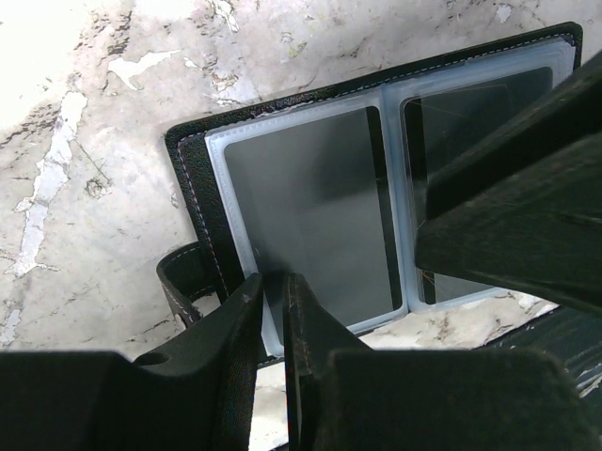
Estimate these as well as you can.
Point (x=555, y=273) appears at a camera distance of 9.8 cm.
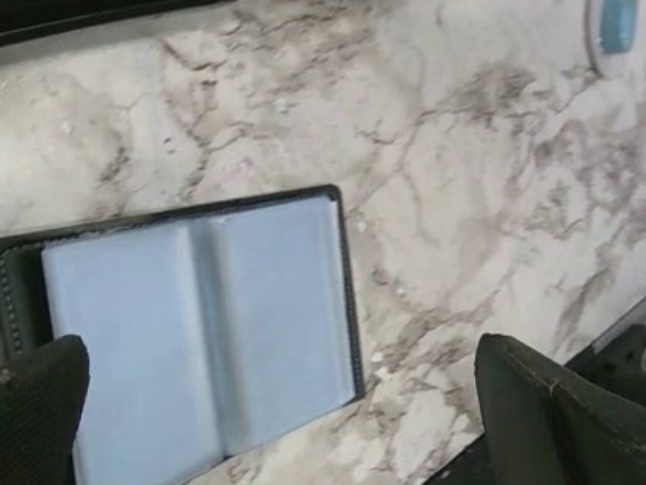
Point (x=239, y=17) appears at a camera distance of 27.7 cm.
